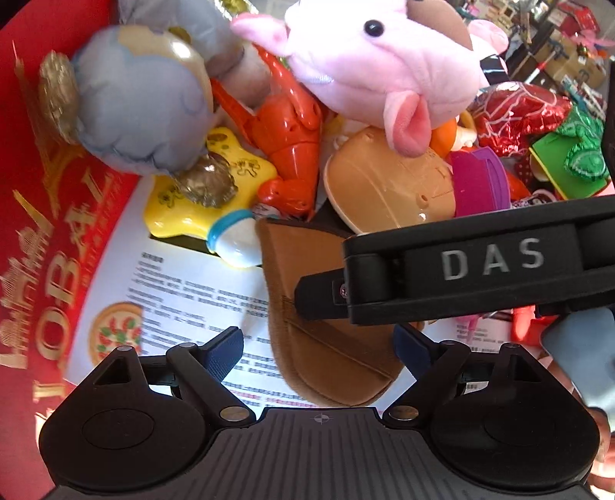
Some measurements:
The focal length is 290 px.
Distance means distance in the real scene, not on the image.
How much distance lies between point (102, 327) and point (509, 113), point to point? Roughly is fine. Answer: It comes to 16 inches.
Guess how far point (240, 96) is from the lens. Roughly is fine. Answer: Approximately 8 inches.
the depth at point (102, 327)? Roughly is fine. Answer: Looks like 6 inches.
